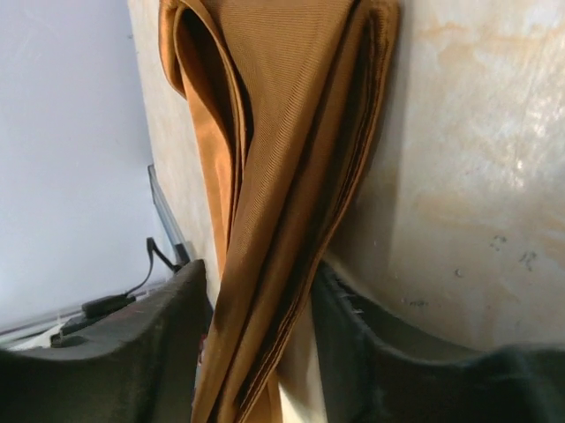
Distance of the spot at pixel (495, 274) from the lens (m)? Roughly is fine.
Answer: In this image, the depth of the spot at pixel (495, 274) is roughly 0.09 m.
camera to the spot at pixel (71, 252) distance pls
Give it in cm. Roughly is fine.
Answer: Measured from the camera, the spot at pixel (71, 252) is 68 cm away.
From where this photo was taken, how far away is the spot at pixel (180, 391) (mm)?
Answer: Seen from the camera, the spot at pixel (180, 391) lies at a depth of 99 mm.
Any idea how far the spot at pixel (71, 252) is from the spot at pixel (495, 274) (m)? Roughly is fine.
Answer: In the real scene, the spot at pixel (71, 252) and the spot at pixel (495, 274) are separated by 0.74 m, point to point.
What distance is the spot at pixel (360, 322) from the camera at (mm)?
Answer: Along the camera's viewing axis, the spot at pixel (360, 322) is 86 mm out.
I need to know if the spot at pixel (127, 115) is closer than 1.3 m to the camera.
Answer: yes
